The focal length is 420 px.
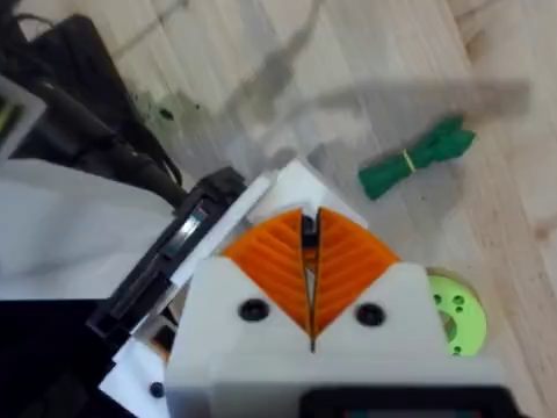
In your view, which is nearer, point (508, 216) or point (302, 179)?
point (302, 179)

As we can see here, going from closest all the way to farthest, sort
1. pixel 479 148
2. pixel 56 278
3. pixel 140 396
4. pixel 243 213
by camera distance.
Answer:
pixel 56 278
pixel 243 213
pixel 140 396
pixel 479 148

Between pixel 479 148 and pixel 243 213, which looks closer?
pixel 243 213

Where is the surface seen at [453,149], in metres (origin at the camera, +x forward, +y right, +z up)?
(0.336, 0.141, 0.048)

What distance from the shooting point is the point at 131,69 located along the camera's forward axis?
40.1 cm

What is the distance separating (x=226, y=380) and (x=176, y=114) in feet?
1.091

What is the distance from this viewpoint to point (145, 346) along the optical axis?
0.239 m

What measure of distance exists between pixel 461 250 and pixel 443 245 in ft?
0.052

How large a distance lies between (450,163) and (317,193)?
204mm

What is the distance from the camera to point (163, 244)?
20.8 cm

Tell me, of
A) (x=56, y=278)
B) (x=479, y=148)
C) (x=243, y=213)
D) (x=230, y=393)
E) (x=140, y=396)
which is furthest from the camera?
(x=479, y=148)

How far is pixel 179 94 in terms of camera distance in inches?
15.62

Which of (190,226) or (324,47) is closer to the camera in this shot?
(190,226)

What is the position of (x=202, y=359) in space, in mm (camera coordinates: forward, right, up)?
(120, -21, -42)

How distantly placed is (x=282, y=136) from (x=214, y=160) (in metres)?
0.070

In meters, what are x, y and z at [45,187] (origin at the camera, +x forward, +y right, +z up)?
(0.151, -0.080, 0.007)

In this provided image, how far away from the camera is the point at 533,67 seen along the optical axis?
0.332 m

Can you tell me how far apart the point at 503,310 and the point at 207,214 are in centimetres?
31.2

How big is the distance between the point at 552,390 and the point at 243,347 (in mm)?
402

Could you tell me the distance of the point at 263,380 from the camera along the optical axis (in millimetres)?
105

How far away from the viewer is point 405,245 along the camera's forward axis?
1.269 ft

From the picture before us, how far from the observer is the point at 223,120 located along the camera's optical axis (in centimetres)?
39.4

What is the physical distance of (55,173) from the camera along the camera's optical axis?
16.0 cm
